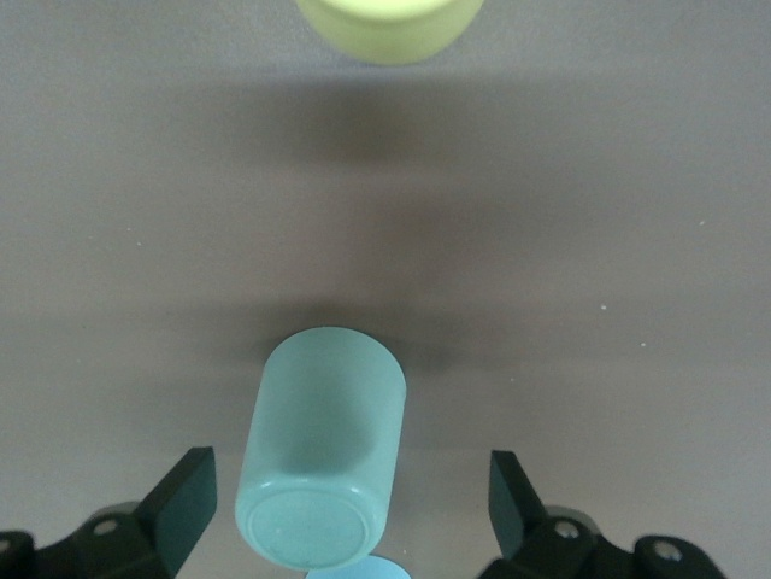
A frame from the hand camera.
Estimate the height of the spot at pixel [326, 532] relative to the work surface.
0.082 m
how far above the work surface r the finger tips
0.075 m
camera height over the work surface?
0.196 m
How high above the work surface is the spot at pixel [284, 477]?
0.080 m
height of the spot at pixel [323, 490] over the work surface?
0.082 m
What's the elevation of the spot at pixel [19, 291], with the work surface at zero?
0.000 m
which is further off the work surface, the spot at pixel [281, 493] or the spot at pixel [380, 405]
The spot at pixel [281, 493]
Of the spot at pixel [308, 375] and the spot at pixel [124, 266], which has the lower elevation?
The spot at pixel [124, 266]
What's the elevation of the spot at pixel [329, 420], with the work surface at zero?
0.054 m
